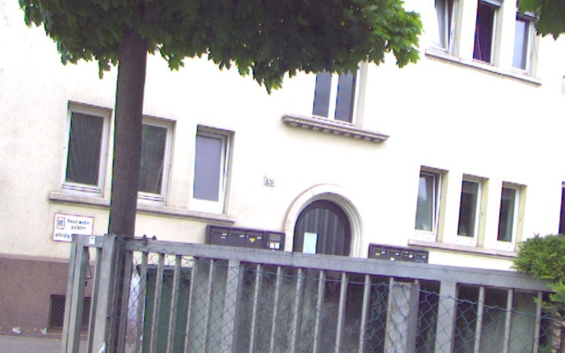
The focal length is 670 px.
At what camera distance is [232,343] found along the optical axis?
12.8 feet

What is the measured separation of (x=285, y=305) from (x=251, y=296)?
0.28 meters

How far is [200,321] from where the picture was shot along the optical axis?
13.8 feet

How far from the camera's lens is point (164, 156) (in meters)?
9.31

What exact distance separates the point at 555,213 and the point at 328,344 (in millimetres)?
9449

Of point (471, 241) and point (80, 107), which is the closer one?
point (80, 107)

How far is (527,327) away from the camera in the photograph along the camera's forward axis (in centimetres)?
322

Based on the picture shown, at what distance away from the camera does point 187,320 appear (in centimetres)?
445

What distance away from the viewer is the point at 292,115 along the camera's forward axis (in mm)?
9919

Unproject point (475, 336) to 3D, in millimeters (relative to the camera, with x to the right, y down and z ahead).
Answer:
(981, 780, 3337)

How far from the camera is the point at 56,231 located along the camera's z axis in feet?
27.9

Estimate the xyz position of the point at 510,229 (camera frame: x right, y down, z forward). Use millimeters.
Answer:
(4123, 926, 12049)

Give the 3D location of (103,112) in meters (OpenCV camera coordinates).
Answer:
(-2.36, -0.80, 9.02)

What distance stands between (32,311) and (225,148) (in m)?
3.42

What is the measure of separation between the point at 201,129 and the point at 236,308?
583 centimetres

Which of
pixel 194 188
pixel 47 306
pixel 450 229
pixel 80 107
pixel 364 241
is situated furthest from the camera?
pixel 450 229

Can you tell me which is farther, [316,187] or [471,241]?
[471,241]

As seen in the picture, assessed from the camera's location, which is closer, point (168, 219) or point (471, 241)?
point (168, 219)

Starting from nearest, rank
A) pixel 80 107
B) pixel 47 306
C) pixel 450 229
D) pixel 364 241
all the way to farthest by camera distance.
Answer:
pixel 47 306 → pixel 80 107 → pixel 364 241 → pixel 450 229

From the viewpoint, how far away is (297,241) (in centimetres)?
998

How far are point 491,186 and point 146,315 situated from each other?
8283mm

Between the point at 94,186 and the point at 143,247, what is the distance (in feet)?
15.8

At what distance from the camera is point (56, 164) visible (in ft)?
28.1
